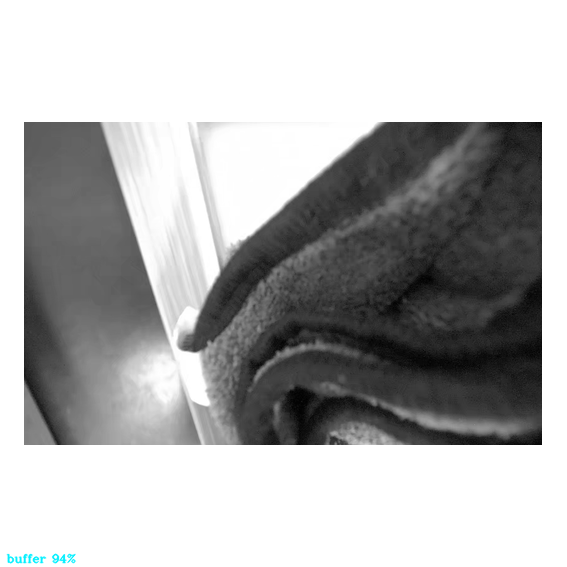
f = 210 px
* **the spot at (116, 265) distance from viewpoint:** 8.1 cm
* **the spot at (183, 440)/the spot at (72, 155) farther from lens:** The spot at (183, 440)
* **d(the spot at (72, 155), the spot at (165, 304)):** 5.6 cm
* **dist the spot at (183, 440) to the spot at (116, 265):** 8.2 cm
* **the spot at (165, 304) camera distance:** 8.8 cm
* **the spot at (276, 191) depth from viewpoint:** 8.9 cm
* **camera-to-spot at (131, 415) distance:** 9.3 cm
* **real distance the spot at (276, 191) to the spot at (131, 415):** 11.3 cm
